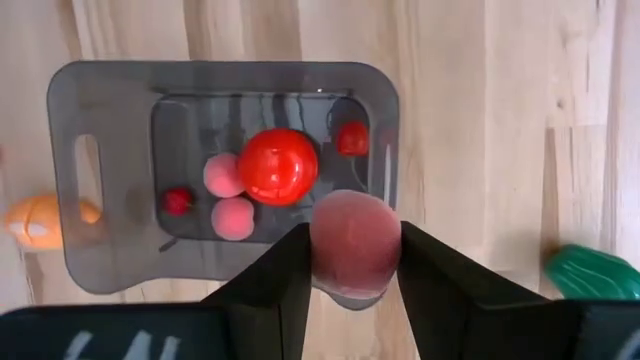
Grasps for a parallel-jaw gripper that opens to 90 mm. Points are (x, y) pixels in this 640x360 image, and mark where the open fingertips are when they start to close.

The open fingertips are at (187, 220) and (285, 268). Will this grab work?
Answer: No

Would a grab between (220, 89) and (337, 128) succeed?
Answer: No

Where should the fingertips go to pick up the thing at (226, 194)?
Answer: [[245, 118], [272, 231]]

